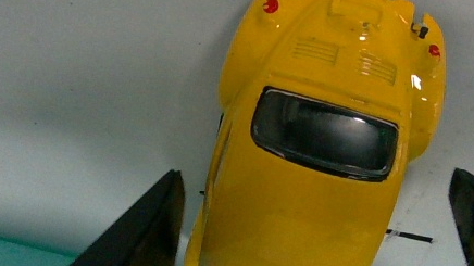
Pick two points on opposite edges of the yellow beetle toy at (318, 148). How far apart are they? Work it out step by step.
True size ~ 3.7 cm
Edges: (220, 129), (405, 166)
Apparent size = sqrt((405 - 220)**2 + (166 - 129)**2) = 189 px
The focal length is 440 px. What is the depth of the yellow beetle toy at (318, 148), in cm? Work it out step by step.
Depth = focal length * true size / apparent size = 440 * 3.7 / 189 = 8.6 cm
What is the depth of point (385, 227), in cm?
8.4
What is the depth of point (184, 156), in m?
0.13
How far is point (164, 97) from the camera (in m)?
0.12
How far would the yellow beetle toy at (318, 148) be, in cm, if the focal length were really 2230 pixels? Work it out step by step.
Depth = focal length * true size / apparent size = 2230 * 3.7 / 189 = 43.7 cm
